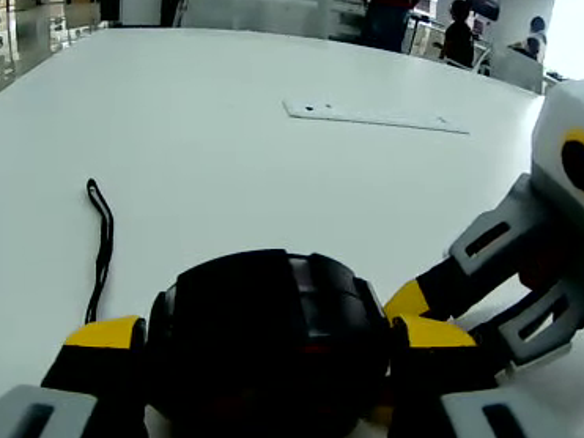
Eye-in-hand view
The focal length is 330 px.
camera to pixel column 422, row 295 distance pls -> 15.7cm
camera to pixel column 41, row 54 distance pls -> 251.3cm
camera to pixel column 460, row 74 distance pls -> 92.3cm
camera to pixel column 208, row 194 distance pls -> 25.3cm
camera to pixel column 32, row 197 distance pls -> 20.5cm
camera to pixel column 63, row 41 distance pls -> 283.5cm
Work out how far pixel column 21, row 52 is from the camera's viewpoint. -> 253.6cm
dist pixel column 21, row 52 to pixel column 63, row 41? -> 57.7cm
